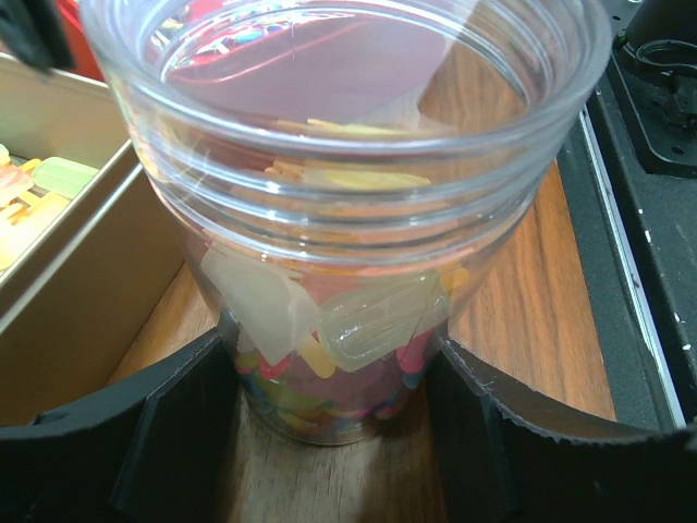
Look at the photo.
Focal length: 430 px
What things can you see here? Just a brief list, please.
Clear jar, small colourful plastic pieces, tan open container, black gripper fingers, dark equipment
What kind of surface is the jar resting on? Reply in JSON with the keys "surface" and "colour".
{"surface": "wood-grain tabletop", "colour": "brown"}
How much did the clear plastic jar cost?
I can't tell the jar's price from the photo.
